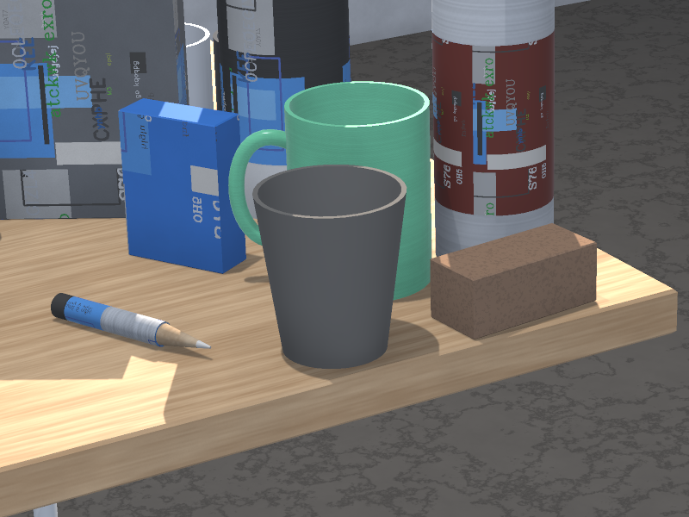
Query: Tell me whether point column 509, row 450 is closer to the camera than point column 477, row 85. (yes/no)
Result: no
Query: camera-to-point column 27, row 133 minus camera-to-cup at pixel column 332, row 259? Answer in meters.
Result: 0.25 meters
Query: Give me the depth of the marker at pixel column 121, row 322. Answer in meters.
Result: 1.34 meters
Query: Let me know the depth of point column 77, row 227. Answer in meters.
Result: 1.52 meters
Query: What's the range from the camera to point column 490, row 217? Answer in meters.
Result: 1.40 meters
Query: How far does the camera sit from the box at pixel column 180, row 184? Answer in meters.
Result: 1.42 meters
